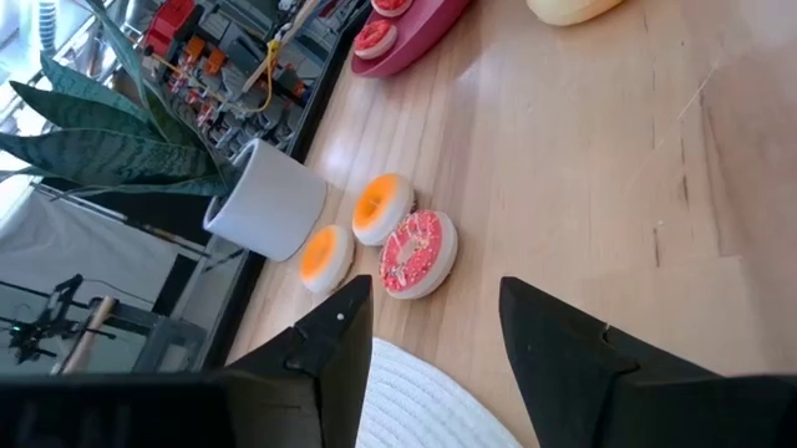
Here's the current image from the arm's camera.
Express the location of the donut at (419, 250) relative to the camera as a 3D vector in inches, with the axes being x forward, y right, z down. 7.8, 0.3, 0.4
